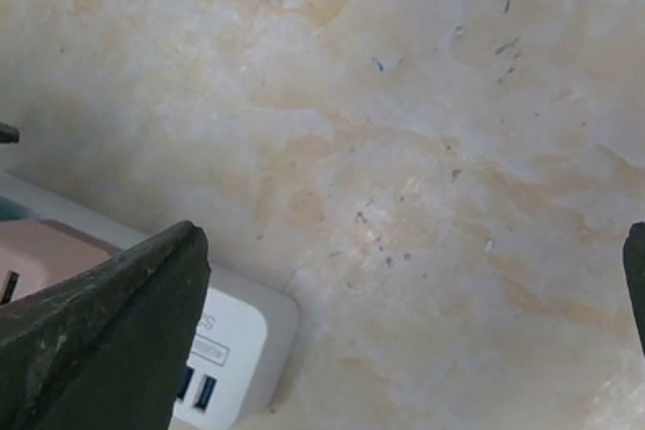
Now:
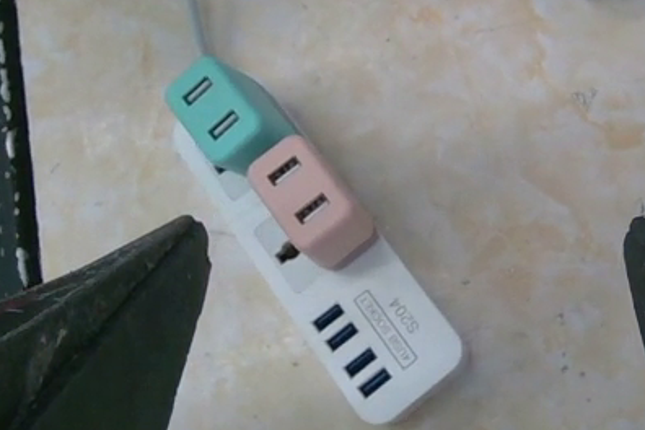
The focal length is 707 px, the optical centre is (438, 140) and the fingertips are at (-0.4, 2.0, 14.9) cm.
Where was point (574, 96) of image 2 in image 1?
out of view
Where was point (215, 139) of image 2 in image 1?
out of view
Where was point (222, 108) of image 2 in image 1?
out of view
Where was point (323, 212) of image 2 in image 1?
[23, 286]
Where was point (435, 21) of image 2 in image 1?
[95, 3]
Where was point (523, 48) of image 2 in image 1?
out of view
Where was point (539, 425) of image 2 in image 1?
[394, 324]
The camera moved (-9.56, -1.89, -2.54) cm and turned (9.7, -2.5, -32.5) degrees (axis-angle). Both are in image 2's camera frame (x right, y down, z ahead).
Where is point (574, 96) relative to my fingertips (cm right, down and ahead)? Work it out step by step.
In image 1: out of view, so can't triangulate
Depth ≈ 33.3 cm
Right of the camera = (x − centre x) × depth ÷ focal length = (574 − 438) × 33.3 ÷ 707 = 6.4 cm
Down from the camera = (y − centre y) × depth ÷ focal length = (96 − 140) × 33.3 ÷ 707 = -2.1 cm
From the fingertips = (right, down, depth) − fingertips = (6.4, -2.1, 33.3) − (-0.4, 2.0, 14.9) = (6.8, -4.1, 18.4) cm
Between the fingers? no
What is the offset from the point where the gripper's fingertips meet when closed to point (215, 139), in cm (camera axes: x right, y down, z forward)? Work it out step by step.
In image 1: out of view, so can't triangulate
Depth ≈ 25.8 cm
Right of the camera = (x − centre x) × depth ÷ focal length = (215 − 438) × 25.8 ÷ 707 = -8.1 cm
Down from the camera = (y − centre y) × depth ÷ focal length = (139 − 140) × 25.8 ÷ 707 = 0.0 cm
From the fingertips = (right, down, depth) − fingertips = (-8.1, 0.0, 25.8) − (-0.4, 2.0, 14.9) = (-7.7, -2.0, 10.9) cm
Between the fingers? no
